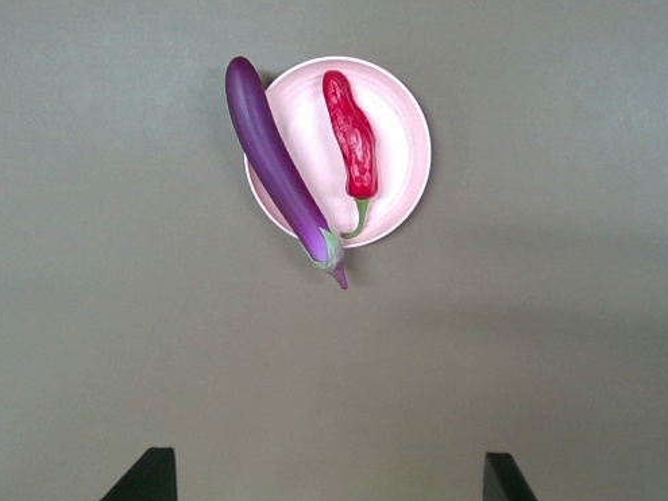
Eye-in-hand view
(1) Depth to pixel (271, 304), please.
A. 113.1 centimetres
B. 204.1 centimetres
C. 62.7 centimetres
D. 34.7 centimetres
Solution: C
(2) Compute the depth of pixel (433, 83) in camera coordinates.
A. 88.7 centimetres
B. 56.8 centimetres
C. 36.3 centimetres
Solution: B
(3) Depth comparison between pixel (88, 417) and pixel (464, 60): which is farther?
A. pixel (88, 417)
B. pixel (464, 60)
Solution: A
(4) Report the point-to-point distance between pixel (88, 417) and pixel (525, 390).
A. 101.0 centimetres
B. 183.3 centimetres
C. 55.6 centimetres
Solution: C
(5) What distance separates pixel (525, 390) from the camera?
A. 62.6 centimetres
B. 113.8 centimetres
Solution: A
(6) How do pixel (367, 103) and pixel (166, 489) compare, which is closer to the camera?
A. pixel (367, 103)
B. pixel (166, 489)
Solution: B
